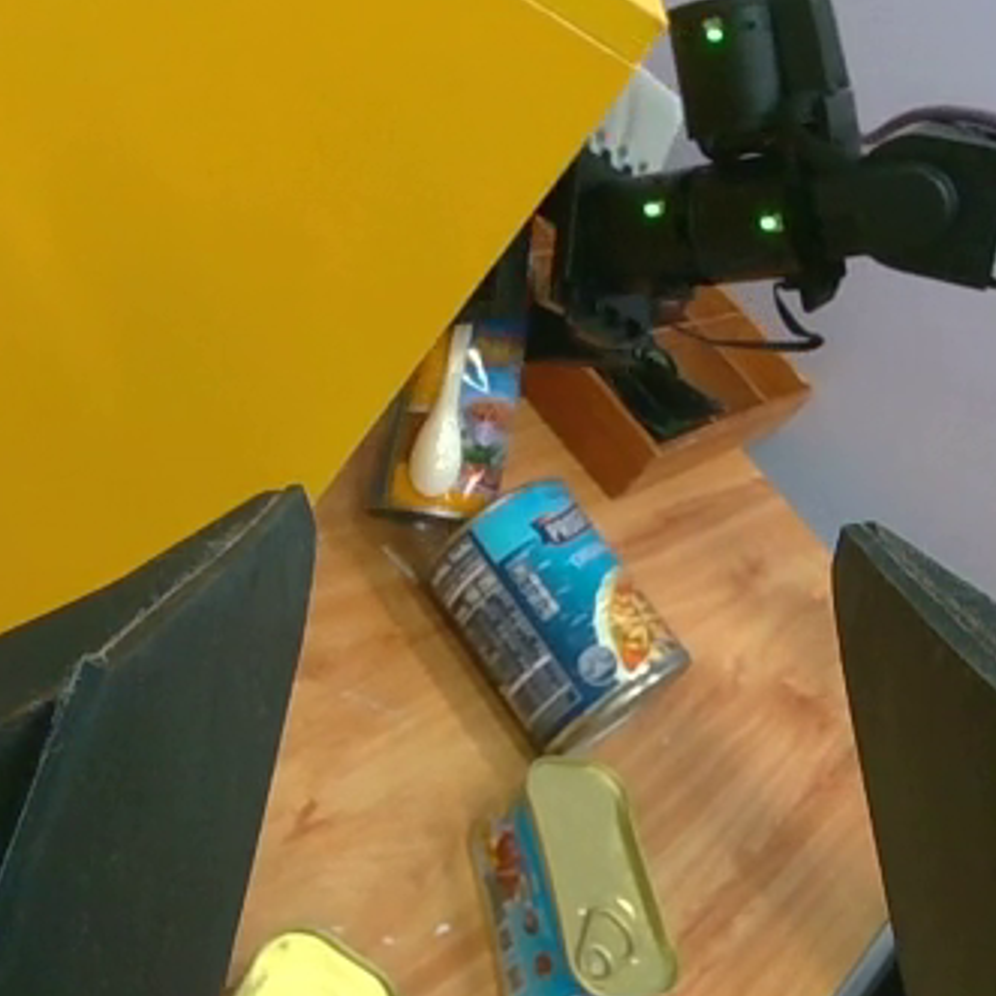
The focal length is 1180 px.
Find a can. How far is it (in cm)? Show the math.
Position in the image: (579, 931)
Edges: (493, 919), (645, 873)
Apparent span = √((645 − 493)² + (919 − 873)²) = 159 px
Real span ≈ 6.6 cm
Distance = focal length × real span ÷ apparent span = 1180 × 6.6 ÷ 159 = 49.0 cm
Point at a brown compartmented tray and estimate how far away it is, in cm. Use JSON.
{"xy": [627, 449], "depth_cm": 74.8}
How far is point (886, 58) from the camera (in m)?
0.89
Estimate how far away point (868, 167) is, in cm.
48.3
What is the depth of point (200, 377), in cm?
31.6
